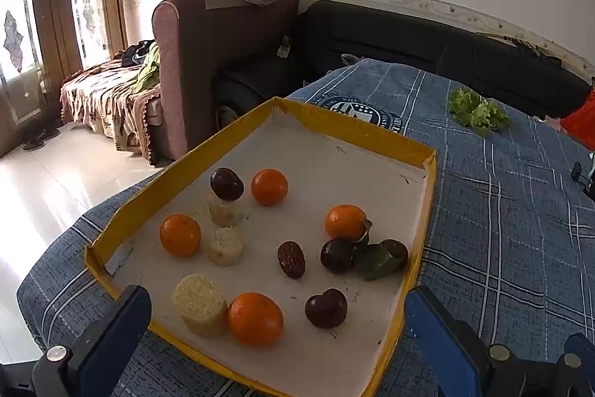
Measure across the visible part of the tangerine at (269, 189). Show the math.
True span ≈ 3.6 cm
Opposite edges: (269, 168), (269, 205)
Apparent span = 205 − 168 = 37 px
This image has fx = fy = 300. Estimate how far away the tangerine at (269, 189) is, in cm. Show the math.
Distance = focal length × true span / apparent span = 300 × 3.6 / 37 = 29.2 cm
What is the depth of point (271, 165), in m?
0.344
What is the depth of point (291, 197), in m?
0.307
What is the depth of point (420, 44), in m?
1.281
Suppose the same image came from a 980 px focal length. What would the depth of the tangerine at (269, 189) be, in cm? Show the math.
Distance = focal length × true span / apparent span = 980 × 3.6 / 37 = 95.4 cm
